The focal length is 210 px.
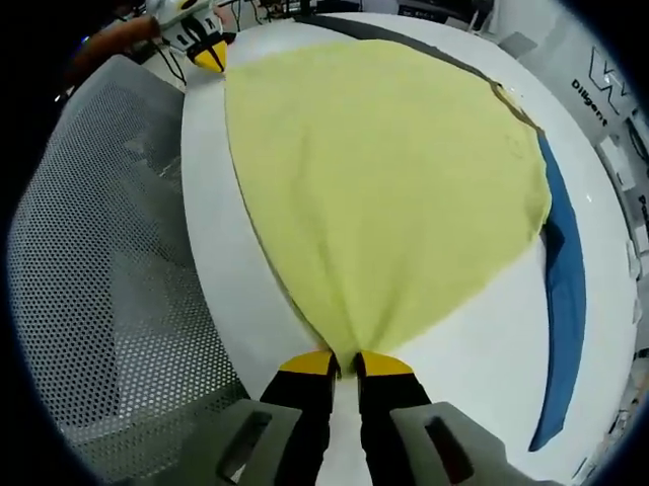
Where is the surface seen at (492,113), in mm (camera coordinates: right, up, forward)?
(203, 183, 179)

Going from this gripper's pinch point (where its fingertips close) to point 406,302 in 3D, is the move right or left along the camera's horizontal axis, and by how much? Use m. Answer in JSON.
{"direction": "right", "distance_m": 0.032}

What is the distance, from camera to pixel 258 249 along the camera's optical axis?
13.6 cm

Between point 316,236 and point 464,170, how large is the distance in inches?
5.54

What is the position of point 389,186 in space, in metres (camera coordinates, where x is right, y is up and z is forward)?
(0.038, 0.048, 0.145)

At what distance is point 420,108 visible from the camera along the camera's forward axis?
16.8cm

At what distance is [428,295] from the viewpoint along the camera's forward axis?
0.13 meters

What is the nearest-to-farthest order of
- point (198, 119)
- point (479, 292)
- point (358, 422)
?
point (358, 422)
point (479, 292)
point (198, 119)

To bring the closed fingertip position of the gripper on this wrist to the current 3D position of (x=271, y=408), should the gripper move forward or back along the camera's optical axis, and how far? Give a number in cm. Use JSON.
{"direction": "back", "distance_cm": 7.4}

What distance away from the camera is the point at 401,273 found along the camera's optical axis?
13.1 centimetres

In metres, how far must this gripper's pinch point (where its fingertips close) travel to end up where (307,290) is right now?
0.04

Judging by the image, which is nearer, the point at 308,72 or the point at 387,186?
the point at 387,186

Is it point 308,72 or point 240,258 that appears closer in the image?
point 240,258

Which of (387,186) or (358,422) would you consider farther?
(387,186)

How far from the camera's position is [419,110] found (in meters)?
0.17

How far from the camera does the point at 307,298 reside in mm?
127

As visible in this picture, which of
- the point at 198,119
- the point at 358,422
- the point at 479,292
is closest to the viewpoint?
the point at 358,422

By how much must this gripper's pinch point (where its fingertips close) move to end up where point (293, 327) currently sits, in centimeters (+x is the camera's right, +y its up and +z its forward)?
(-3.8, 1.0, -0.3)

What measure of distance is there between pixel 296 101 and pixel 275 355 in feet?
0.71

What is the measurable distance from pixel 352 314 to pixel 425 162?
5.13 inches

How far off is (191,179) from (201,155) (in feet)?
0.09

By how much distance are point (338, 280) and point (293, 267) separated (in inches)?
1.14

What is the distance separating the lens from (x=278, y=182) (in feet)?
0.47

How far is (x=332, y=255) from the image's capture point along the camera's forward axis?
0.435 feet

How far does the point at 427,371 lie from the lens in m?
0.12

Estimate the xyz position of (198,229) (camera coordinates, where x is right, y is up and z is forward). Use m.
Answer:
(-0.106, 0.019, 0.139)

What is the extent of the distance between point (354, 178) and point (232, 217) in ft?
0.30
